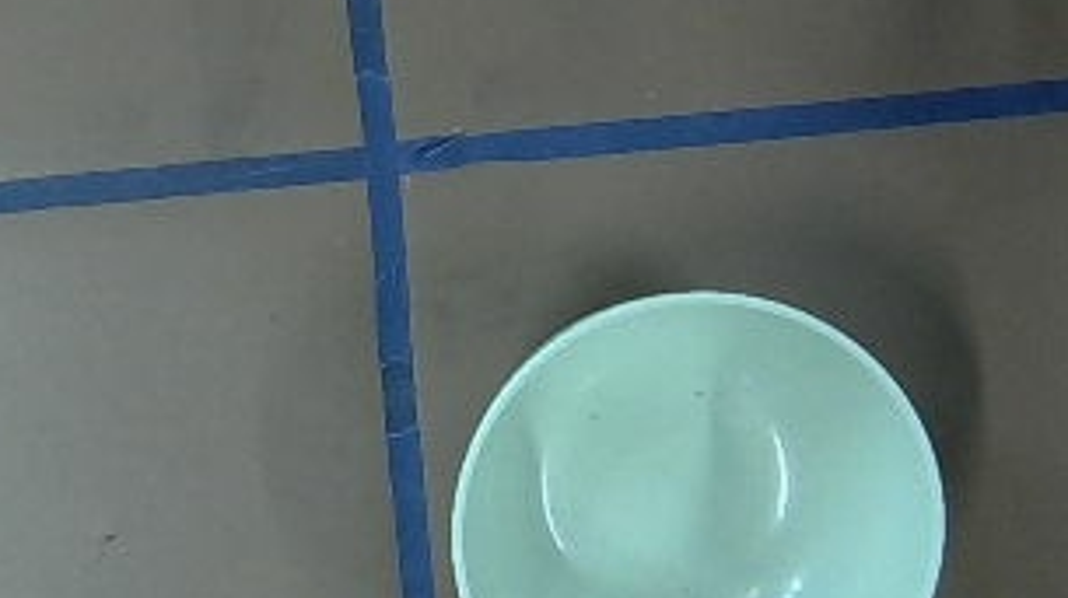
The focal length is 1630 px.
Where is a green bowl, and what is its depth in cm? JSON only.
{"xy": [698, 501], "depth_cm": 49.9}
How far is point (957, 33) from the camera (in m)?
0.49
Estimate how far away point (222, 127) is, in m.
0.49
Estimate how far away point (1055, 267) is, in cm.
49.3
